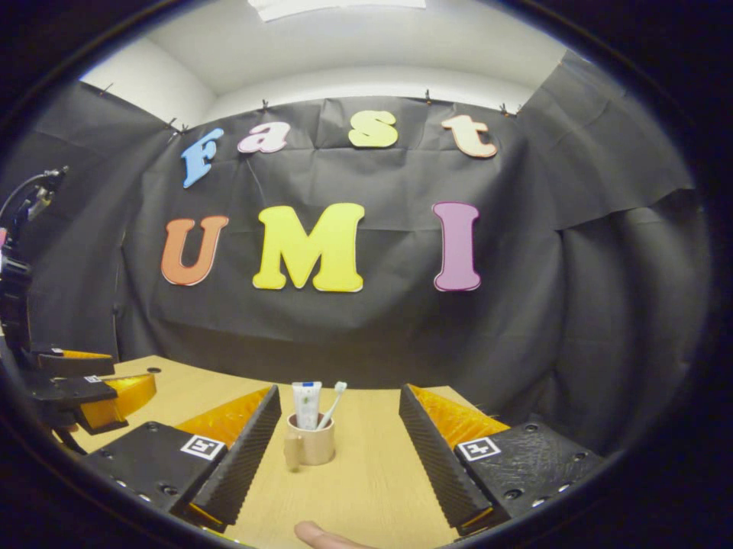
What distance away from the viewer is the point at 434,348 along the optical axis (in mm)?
702

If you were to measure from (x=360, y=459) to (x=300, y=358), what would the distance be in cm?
42.9

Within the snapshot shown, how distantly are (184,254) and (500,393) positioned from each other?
1.324m

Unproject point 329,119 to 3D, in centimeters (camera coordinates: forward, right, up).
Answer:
(85.4, -14.1, 76.7)

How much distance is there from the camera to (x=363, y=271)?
0.722 metres

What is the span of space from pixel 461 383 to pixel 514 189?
2.548 ft

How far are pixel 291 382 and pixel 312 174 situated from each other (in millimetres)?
832

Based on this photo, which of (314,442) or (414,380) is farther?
(414,380)

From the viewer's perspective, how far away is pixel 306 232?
764 mm

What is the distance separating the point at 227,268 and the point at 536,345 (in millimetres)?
1105

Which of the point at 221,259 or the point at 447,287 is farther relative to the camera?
the point at 221,259

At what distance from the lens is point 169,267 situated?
0.759 m

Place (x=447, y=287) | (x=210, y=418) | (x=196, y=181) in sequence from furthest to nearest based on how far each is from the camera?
(x=196, y=181) → (x=447, y=287) → (x=210, y=418)

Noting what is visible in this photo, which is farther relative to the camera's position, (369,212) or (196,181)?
(196,181)

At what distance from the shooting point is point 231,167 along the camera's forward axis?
0.855 metres

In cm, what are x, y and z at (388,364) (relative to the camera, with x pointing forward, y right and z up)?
(71.0, 7.2, -31.3)

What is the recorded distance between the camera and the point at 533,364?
0.642 meters

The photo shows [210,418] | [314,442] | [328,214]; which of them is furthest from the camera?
[328,214]

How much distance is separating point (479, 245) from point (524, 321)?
0.318 meters

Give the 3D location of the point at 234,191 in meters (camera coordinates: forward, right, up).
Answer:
(0.828, -0.518, 0.383)

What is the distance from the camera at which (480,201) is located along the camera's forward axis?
27.83 inches

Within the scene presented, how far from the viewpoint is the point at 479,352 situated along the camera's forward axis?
0.686 m

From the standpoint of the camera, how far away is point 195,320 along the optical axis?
0.711 meters
